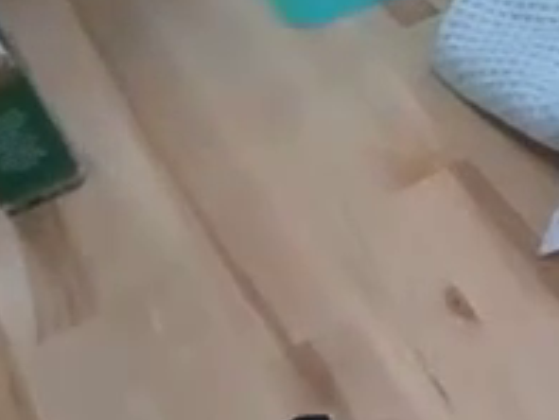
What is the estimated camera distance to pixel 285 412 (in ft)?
1.212

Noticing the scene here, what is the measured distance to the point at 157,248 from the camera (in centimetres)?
44.1

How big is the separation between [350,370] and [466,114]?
0.494 feet

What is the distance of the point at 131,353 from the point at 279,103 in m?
0.154

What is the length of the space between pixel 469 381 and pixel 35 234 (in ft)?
0.730

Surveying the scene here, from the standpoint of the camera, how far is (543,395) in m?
0.347

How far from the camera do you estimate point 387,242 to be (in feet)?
1.353

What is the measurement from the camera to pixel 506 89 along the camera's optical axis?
42.1 centimetres

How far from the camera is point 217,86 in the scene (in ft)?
1.650

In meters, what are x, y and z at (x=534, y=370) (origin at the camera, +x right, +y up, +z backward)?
(0.102, -0.064, -0.355)

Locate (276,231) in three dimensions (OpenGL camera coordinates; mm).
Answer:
(0, -10, -431)

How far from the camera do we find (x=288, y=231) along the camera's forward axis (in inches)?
16.93

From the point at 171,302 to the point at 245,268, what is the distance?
35 millimetres

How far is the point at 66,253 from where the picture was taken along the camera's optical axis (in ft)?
1.478

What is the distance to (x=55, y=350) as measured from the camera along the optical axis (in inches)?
16.35

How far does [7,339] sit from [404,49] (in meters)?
0.241

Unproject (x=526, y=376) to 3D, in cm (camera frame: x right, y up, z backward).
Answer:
(9.9, -6.6, -35.5)

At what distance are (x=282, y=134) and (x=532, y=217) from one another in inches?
5.29
